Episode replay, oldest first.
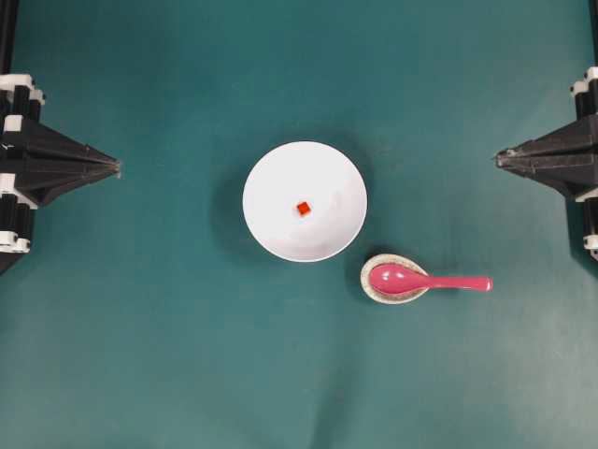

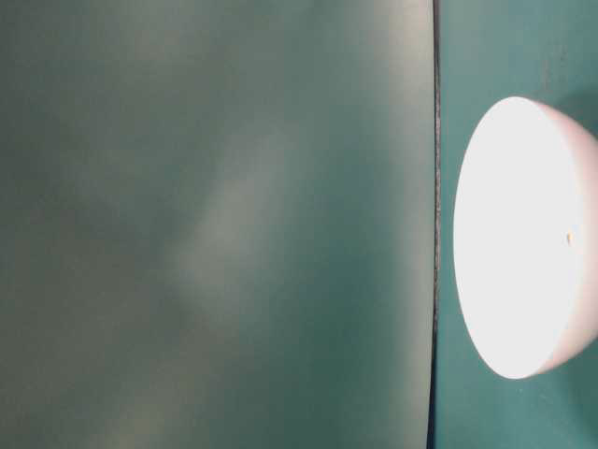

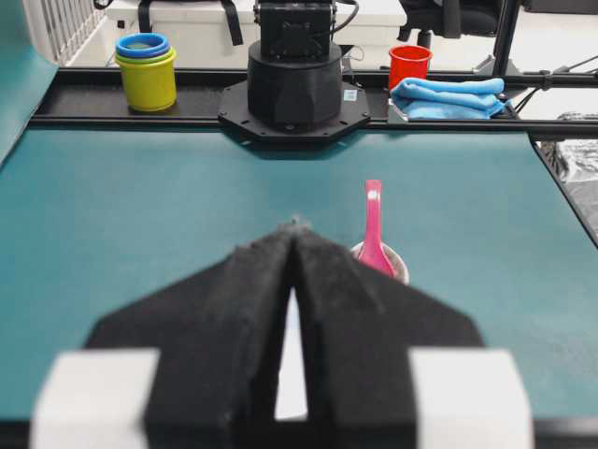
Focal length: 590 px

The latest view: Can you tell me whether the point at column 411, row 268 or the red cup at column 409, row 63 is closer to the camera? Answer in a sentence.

Looking at the point at column 411, row 268 and the red cup at column 409, row 63, the camera sits closer to the point at column 411, row 268.

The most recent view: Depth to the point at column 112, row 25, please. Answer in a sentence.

The camera sees the point at column 112, row 25 at a depth of 1.317 m.

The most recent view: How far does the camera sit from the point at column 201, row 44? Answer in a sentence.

From the lens, the point at column 201, row 44 is about 1.346 m away.

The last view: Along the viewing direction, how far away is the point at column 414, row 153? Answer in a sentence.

The photo places the point at column 414, row 153 at a depth of 0.760 m.

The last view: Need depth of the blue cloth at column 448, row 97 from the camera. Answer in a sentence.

From the lens, the blue cloth at column 448, row 97 is about 0.843 m away.

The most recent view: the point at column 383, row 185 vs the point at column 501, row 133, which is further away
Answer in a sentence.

Between the point at column 501, row 133 and the point at column 383, row 185, the one that lies farther from the camera is the point at column 501, row 133.

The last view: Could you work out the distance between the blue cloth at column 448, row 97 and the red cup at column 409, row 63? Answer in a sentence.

Measured in 3D, the distance from the blue cloth at column 448, row 97 to the red cup at column 409, row 63 is 0.083 m.

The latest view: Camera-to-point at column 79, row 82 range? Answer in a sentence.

In camera coordinates, the point at column 79, row 82 has a depth of 0.916 m.

